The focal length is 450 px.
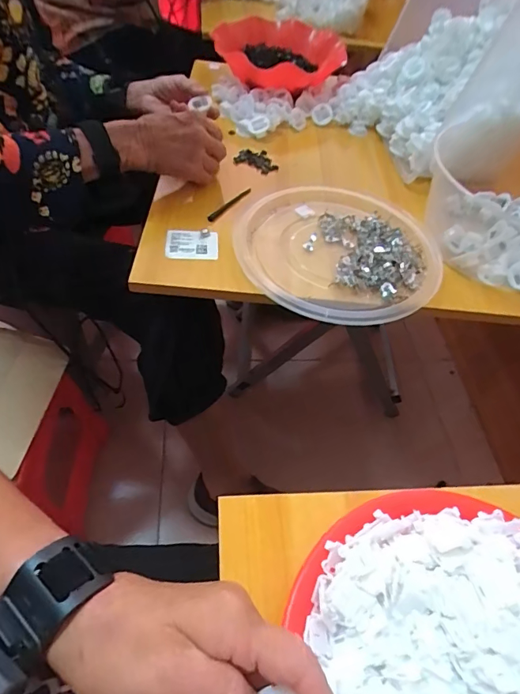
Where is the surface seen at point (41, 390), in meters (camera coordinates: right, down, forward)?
(-0.309, 0.062, 0.637)

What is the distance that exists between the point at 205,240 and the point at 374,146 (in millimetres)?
378

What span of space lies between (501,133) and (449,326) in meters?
0.649

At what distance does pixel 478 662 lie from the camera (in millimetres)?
258

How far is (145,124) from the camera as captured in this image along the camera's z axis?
520 mm

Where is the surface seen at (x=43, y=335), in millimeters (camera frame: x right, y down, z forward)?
(-337, -18, 700)

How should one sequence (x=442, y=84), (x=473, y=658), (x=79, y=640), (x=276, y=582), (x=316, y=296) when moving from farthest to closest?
(x=442, y=84) > (x=316, y=296) > (x=276, y=582) > (x=473, y=658) > (x=79, y=640)

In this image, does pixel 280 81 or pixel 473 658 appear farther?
pixel 280 81

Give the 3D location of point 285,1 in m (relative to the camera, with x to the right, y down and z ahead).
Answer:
(0.062, -0.841, 1.094)

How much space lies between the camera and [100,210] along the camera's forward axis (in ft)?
1.699

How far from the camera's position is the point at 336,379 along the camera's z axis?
1.078 meters

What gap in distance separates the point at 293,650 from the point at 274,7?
139.1cm

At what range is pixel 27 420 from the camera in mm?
616

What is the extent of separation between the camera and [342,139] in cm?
74.2

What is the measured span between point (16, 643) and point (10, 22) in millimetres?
607

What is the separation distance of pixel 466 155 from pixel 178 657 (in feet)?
2.158

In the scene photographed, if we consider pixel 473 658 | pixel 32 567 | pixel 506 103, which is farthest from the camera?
pixel 506 103

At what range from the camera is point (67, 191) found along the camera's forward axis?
0.477 m

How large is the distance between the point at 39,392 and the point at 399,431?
2.532ft

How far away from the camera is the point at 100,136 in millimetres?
481

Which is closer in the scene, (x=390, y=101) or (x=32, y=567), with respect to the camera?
(x=32, y=567)

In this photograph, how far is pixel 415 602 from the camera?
28.4cm

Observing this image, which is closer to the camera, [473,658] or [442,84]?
[473,658]
